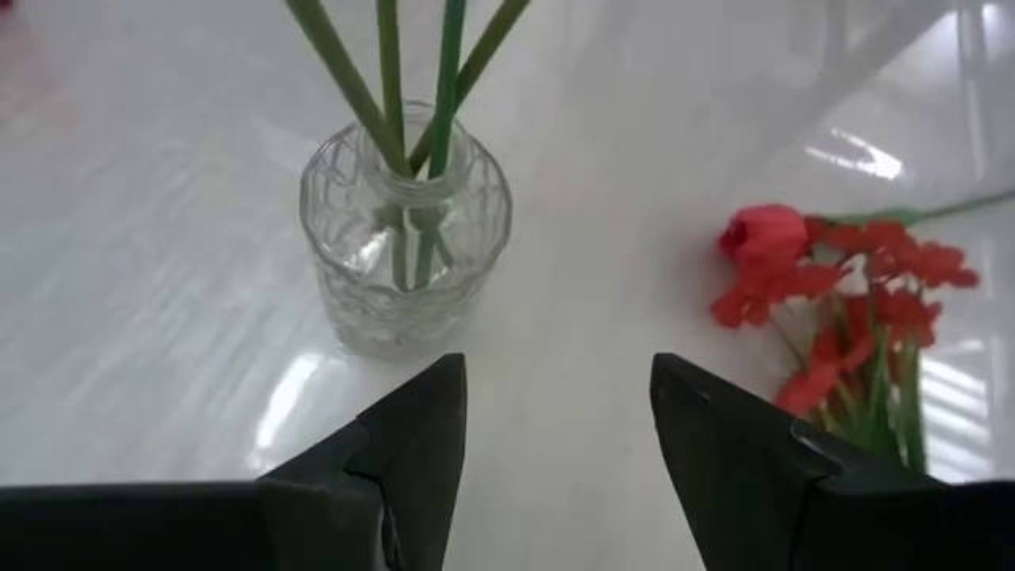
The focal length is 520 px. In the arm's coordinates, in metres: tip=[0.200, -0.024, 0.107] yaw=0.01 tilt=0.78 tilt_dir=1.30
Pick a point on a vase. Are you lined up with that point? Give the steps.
Vase: pixel (405, 238)
Spot straight below the gripper: (466, 439)
Offset right in the image ≈ -0.034 m
Offset up in the image ≈ 0.042 m
Image right, in the arm's axes = (cos(yaw), sin(yaw)) = (cos(0.01), sin(0.01)) = (1.000, 0.010)
Image up, in the arm's axes = (-sin(yaw), cos(yaw)) = (-0.010, 1.000)
Move = offset right × image right + offset up × image up = -0.034 × (1.000, 0.010) + 0.042 × (-0.010, 1.000) = (-0.034, 0.042) m
New position = tip + move = (0.200, -0.024) + (-0.034, 0.042) = (0.166, 0.018) m
Length of the move = √((-0.034)² + 0.042²) = 0.054 m
Lined up (within 0.02 m)? 0.054 ≥ 0.02, so no
